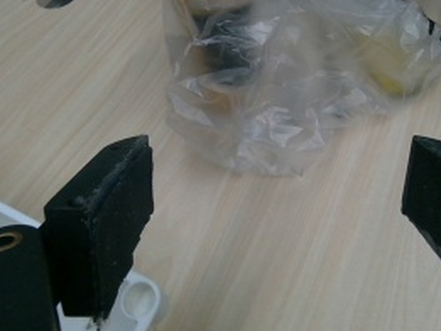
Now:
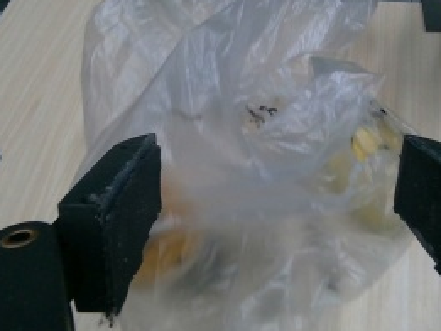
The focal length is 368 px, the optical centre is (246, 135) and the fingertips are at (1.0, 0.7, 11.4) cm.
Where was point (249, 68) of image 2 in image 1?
out of view
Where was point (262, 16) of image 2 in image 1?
out of view
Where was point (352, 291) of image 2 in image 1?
[356, 123]
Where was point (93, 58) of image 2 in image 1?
out of view
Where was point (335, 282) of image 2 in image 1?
[341, 113]
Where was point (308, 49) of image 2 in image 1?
out of view
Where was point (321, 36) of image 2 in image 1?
out of view
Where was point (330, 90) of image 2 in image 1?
out of view
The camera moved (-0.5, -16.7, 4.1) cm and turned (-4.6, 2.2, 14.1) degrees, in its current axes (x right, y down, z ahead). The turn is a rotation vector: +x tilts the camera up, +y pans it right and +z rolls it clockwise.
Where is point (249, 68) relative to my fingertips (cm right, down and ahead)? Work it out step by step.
Same point in image 1: out of view, so can't triangulate
Depth ≈ 20.1 cm
Right of the camera = (x − centre x) × depth / focal length = (249 − 246) × 20.1 / 368 = 0.2 cm
Down from the camera = (y − centre y) × depth / focal length = (68 − 135) × 20.1 / 368 = -3.7 cm
Offset = (right, down, depth) − fingertips = (0.2, -3.7, 20.1) − (1.0, 0.7, 11.4) = (-0.8, -4.4, 8.7) cm
Between the fingers? no
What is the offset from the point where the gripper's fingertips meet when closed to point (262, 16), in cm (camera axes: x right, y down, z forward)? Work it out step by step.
Same point in image 1: out of view, so can't triangulate
Depth ≈ 20.0 cm
Right of the camera = (x − centre x) × depth / focal length = (262 − 246) × 20.0 / 368 = 0.9 cm
Down from the camera = (y − centre y) × depth / focal length = (16 − 135) × 20.0 / 368 = -6.5 cm
Offset = (right, down, depth) − fingertips = (0.9, -6.5, 20.0) − (1.0, 0.7, 11.4) = (-0.1, -7.2, 8.6) cm
Between the fingers? no
